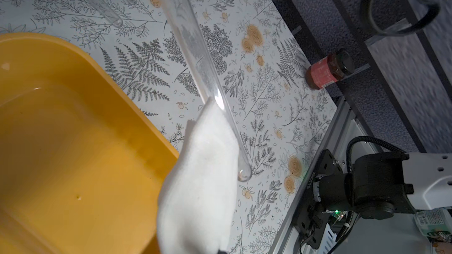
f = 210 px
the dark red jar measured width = 5.6 centimetres
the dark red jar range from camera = 46.3 centimetres
